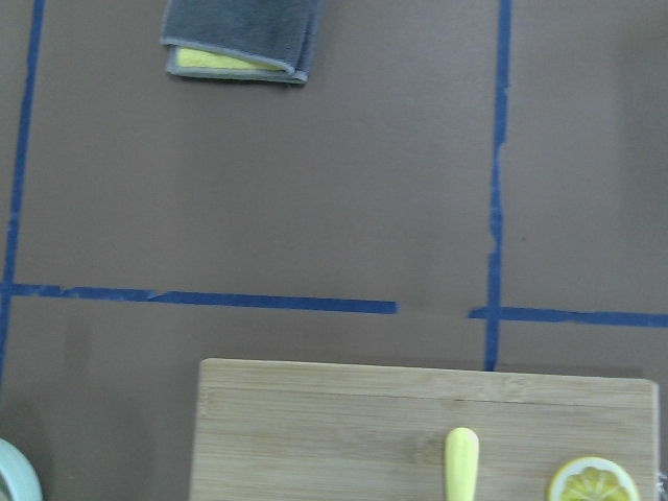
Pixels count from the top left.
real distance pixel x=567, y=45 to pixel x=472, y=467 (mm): 329
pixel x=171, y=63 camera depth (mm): 401
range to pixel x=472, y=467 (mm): 336
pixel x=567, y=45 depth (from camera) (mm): 382
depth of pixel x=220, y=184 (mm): 396
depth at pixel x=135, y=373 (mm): 387
